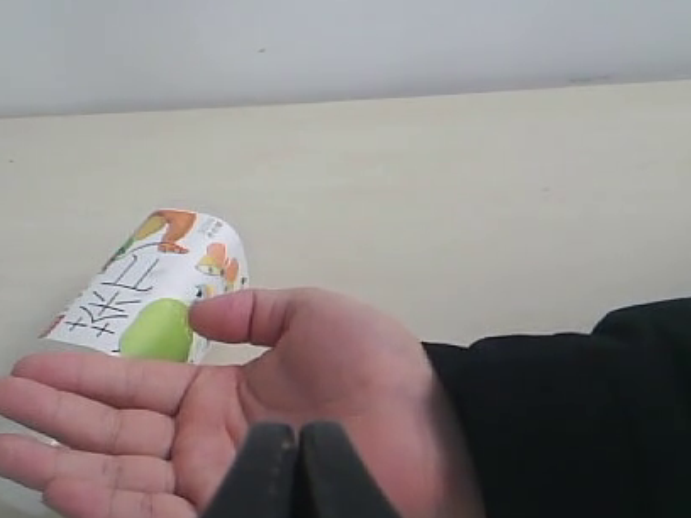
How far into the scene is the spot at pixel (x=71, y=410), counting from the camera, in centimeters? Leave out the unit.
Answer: 27.9
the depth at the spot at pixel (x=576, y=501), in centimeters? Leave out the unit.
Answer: 24.7
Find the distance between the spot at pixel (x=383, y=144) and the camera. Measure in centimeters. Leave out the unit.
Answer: 61.0
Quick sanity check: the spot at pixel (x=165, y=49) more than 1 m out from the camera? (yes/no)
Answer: No.
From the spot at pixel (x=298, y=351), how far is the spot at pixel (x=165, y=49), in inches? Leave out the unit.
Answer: 17.4
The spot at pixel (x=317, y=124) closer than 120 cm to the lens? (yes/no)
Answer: Yes.
